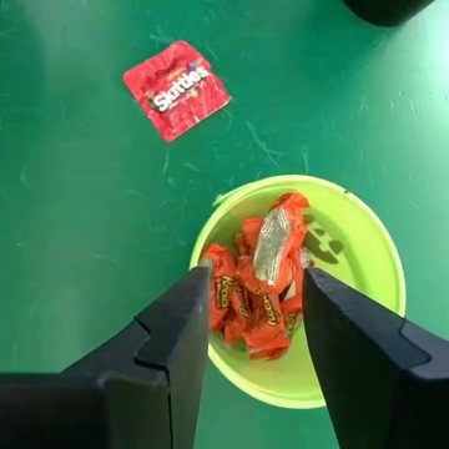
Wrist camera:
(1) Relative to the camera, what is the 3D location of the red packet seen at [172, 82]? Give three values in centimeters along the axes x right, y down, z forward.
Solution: -5.0, -13.0, 37.7
